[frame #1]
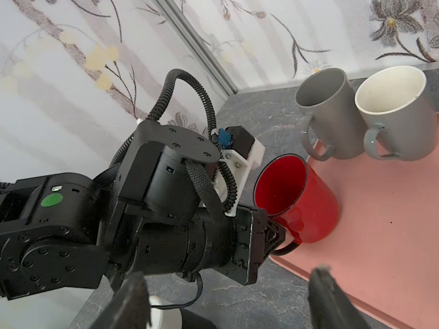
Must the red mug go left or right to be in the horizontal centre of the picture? Left
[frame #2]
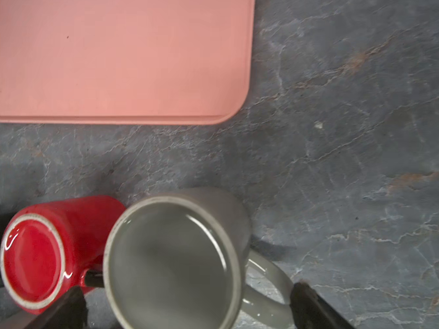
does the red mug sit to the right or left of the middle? Left
